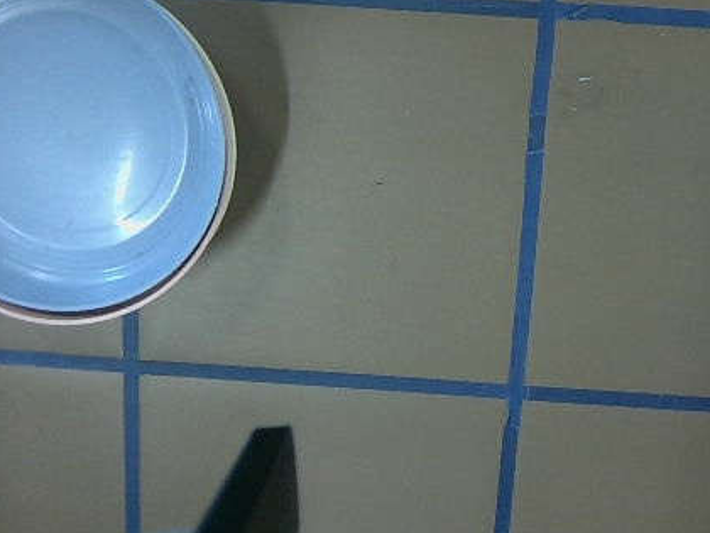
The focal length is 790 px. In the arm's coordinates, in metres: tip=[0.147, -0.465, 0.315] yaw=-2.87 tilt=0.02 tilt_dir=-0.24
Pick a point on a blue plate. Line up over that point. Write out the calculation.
Blue plate: at (80, 136)
Spot straight below the gripper: (501, 198)
Error right in the image: about -0.252 m
Error up in the image: about 0.044 m
Image right, in the arm's axes = (cos(yaw), sin(yaw)) = (cos(-2.87), sin(-2.87)) = (-0.963, -0.268)
Image up, in the arm's axes = (-sin(yaw), cos(yaw)) = (0.268, -0.963)
Move = error right * image right + error up * image up = -0.252 * (-0.963, -0.268) + 0.044 * (0.268, -0.963) = (0.254, 0.025) m
Target = tip + move = (0.147, -0.465) + (0.254, 0.025) = (0.401, -0.440) m
Distance to move = sqrt(0.254^2 + 0.025^2) = 0.255 m
Lined up already (within 0.02 m)? 0.255 >= 0.02, so no
